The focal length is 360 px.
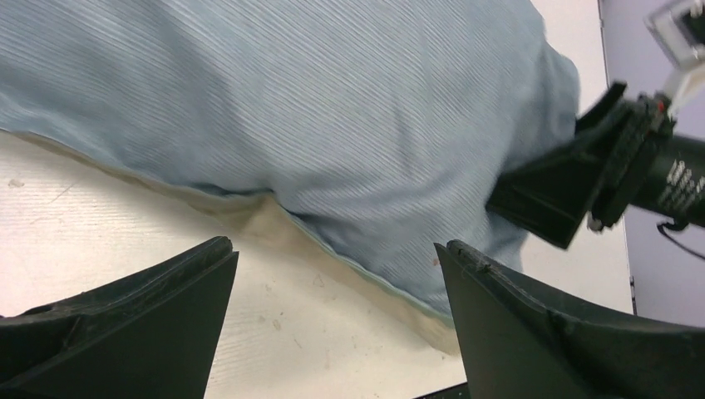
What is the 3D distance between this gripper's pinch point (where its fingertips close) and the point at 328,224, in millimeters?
105

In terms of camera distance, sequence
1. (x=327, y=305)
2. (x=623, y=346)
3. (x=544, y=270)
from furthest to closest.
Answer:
(x=544, y=270) → (x=327, y=305) → (x=623, y=346)

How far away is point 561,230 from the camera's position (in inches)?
10.09

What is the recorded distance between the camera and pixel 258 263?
0.36 meters

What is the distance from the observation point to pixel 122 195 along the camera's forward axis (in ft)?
1.00

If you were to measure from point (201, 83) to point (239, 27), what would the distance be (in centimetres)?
4.1

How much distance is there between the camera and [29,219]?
27.5 centimetres

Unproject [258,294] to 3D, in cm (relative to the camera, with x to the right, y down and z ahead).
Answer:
(-9.2, 8.5, 35.7)

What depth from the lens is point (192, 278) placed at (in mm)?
111

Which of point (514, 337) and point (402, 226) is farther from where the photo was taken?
point (402, 226)

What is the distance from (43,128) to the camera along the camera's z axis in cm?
21.1

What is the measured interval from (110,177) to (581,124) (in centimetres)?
39.7

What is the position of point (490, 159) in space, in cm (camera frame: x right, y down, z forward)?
(10.6, -3.7, 27.7)

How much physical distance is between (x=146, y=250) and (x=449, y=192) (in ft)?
0.83

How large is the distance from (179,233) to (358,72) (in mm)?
215

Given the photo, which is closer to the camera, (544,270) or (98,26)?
(98,26)

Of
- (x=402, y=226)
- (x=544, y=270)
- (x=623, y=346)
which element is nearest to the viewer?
(x=623, y=346)

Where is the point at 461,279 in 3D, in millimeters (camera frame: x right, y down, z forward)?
(38, 25, 126)

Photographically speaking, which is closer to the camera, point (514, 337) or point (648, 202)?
point (514, 337)

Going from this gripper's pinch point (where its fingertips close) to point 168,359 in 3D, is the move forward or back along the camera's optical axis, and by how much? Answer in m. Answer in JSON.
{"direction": "back", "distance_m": 0.052}

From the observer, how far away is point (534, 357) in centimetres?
7.5

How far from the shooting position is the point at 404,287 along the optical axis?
293mm

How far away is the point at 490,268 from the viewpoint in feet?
0.35

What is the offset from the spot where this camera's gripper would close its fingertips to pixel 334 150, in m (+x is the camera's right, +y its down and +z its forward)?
(-0.005, -0.052, 0.076)

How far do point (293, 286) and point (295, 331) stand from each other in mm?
45

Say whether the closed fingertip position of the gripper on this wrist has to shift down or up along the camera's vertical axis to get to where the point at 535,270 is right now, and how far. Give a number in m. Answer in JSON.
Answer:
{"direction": "down", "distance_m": 0.077}

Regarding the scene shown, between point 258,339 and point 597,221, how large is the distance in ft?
1.01
